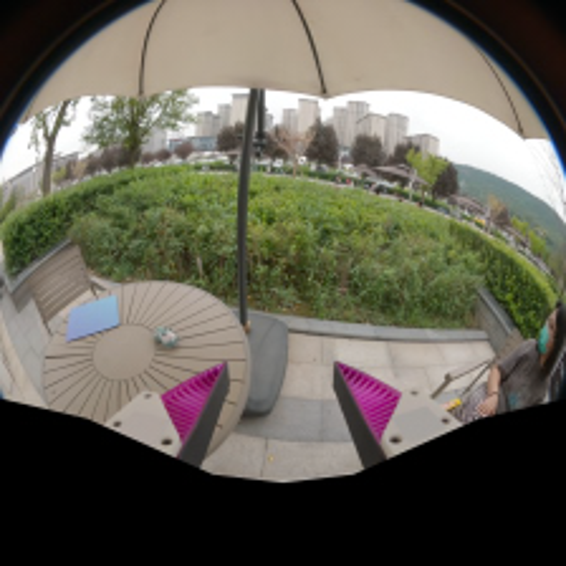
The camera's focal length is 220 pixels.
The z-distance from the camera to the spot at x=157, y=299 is 757 mm.
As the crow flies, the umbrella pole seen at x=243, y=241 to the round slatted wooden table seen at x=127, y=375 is 864 mm.
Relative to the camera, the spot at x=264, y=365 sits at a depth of 1387 mm.
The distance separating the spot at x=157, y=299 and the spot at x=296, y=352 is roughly 1220 mm.
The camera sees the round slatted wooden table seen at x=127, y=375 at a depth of 452 mm.
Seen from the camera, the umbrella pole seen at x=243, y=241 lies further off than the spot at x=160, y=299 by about 382 mm.
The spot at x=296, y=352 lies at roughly 1702 mm from the camera.
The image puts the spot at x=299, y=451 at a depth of 1003 mm.
